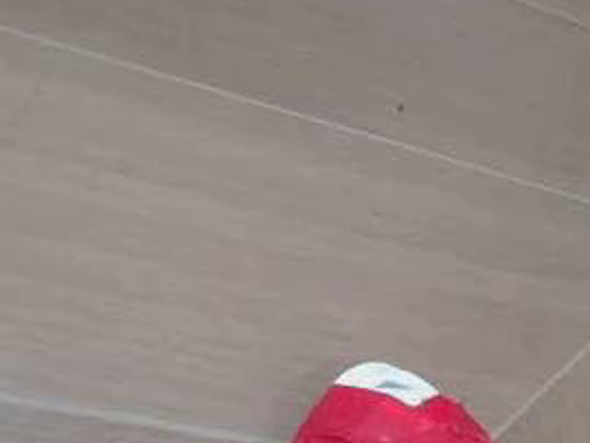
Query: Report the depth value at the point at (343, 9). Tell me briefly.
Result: Estimated at 39.4 centimeters.
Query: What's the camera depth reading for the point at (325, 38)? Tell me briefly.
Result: Somewhere near 37.6 centimeters.
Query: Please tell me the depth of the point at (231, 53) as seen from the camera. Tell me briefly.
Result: The point at (231, 53) sits about 34.8 centimeters away.
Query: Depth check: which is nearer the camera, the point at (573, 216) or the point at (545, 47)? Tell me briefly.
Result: The point at (573, 216) is in front.
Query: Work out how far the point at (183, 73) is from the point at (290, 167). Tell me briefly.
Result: Just about 5.4 centimeters.
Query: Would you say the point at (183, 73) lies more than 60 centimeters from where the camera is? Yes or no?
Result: no
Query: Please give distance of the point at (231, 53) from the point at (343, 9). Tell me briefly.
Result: 7.1 centimeters or so.
